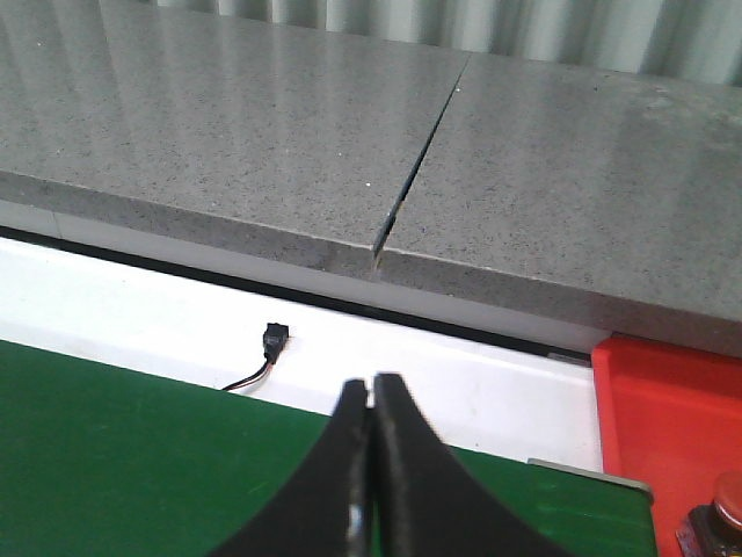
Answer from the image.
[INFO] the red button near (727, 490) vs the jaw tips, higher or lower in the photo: lower
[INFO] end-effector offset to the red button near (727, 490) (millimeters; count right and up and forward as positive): (222, -189, 193)
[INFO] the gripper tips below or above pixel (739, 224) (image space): below
